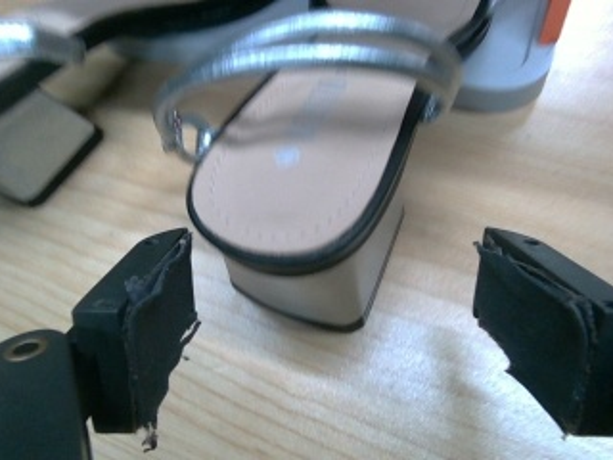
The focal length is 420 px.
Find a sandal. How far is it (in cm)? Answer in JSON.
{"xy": [294, 206], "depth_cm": 10.2}
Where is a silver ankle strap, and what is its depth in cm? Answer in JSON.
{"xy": [263, 52], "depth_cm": 10.7}
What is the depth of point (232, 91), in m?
0.205
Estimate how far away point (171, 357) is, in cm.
8.2
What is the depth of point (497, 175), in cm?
15.6
